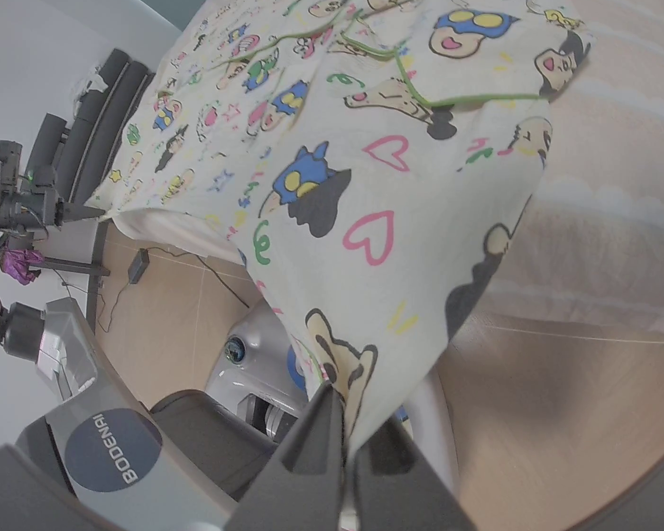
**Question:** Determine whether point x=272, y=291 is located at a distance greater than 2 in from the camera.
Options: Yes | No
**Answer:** Yes

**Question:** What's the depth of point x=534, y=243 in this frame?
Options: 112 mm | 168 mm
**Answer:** 112 mm

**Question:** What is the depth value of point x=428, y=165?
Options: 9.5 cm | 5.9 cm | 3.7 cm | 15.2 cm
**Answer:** 9.5 cm

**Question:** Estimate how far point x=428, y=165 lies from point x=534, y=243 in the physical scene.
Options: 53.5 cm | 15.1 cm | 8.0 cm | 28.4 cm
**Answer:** 8.0 cm

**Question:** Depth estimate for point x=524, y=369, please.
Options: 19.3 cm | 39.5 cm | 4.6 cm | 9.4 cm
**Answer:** 39.5 cm

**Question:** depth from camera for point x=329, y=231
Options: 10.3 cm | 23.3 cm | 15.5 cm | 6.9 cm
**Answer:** 10.3 cm

